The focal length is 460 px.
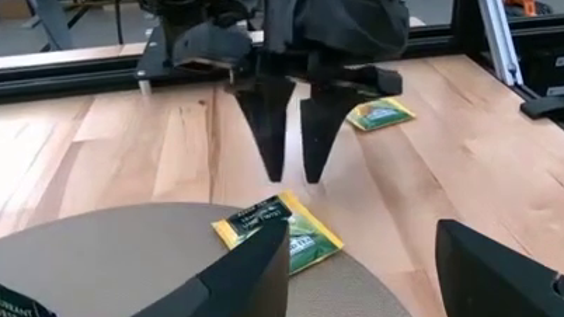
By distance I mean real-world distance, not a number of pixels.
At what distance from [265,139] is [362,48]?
0.097m

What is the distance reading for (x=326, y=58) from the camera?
0.322 metres

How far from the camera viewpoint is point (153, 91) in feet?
1.844

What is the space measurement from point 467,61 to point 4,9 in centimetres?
381.3

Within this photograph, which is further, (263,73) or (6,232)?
(6,232)

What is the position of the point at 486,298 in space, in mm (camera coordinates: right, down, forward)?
(35, 24, 75)

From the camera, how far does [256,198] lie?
36.4 cm

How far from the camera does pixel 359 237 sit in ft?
1.031

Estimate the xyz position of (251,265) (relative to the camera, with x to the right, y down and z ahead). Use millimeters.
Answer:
(-5, 19, 80)

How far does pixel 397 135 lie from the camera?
428mm

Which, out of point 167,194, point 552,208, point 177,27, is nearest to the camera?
point 552,208

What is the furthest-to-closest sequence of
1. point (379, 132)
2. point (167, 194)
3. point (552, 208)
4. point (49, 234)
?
1. point (379, 132)
2. point (167, 194)
3. point (49, 234)
4. point (552, 208)

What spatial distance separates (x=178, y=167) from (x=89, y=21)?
11.340ft

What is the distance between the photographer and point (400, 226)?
0.320 m

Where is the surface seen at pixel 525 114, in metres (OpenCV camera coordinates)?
(0.249, -0.045, 0.442)

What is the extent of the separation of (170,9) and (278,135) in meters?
0.278

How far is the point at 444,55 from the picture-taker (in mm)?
593

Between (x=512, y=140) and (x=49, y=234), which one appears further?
(x=512, y=140)

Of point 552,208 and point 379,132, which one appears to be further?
point 379,132

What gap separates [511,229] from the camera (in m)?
0.306

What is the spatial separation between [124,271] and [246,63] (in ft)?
0.520

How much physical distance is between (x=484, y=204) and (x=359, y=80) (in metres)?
0.134

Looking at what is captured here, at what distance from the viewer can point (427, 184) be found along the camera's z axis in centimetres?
35.9
